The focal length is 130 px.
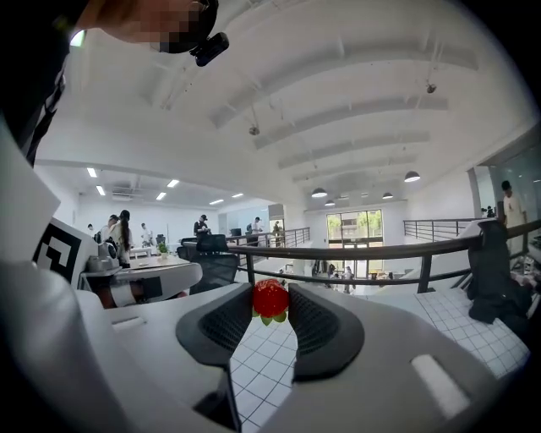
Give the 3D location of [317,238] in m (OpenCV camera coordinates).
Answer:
(2.469, 1.038, 6.604)

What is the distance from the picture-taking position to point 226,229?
6485 mm

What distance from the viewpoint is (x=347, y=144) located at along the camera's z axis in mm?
3441

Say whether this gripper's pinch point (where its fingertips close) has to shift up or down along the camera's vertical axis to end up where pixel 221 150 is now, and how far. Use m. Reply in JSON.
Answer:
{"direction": "up", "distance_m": 1.688}

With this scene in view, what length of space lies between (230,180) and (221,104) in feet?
5.502

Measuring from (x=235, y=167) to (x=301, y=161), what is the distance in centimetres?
246.0

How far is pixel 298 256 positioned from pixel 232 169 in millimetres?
2865

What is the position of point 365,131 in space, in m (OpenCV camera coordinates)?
(2.704, -2.516, 2.743)

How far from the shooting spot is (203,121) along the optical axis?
2119 millimetres

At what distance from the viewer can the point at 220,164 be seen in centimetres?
271.5

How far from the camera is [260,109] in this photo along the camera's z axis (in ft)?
7.254

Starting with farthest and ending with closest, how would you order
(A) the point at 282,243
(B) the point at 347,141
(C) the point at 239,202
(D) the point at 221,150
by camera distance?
(C) the point at 239,202
(A) the point at 282,243
(B) the point at 347,141
(D) the point at 221,150

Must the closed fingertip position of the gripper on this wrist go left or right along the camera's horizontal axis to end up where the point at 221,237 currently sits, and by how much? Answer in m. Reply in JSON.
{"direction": "left", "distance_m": 0.480}

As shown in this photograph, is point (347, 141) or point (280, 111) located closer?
point (280, 111)

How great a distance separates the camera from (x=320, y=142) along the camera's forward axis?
3.495 metres

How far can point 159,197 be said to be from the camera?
4496 millimetres

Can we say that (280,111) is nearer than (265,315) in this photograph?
No

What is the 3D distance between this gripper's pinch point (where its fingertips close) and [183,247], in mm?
2582

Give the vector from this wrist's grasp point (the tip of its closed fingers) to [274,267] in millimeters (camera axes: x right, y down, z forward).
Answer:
(101, 1658, 4187)

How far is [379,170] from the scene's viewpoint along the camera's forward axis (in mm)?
4213

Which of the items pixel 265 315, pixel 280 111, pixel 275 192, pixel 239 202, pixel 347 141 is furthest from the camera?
pixel 239 202

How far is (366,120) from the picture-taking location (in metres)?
2.330

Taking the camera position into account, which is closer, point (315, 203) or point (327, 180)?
point (327, 180)

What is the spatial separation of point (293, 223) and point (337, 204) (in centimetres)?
252.1

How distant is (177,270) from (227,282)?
1.098 m

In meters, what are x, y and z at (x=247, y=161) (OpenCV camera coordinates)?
(-0.711, -1.687, 3.494)

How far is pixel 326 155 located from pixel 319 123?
1451 millimetres
